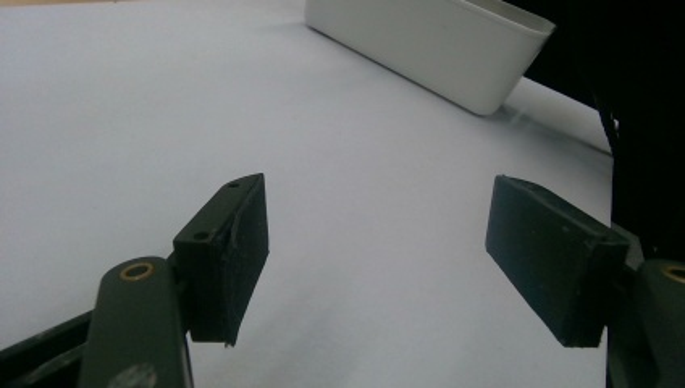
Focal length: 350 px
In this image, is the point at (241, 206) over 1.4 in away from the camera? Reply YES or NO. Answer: YES.
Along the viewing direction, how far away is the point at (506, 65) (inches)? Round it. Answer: Looks like 13 in.
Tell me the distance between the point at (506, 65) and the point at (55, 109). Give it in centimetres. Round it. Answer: Just about 36 cm.
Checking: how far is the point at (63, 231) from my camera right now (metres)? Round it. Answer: It's roughly 0.16 m from the lens.
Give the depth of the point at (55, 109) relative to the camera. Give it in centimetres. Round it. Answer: Looks like 22 cm.
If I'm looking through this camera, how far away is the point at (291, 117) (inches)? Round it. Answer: I'd say 11 in.
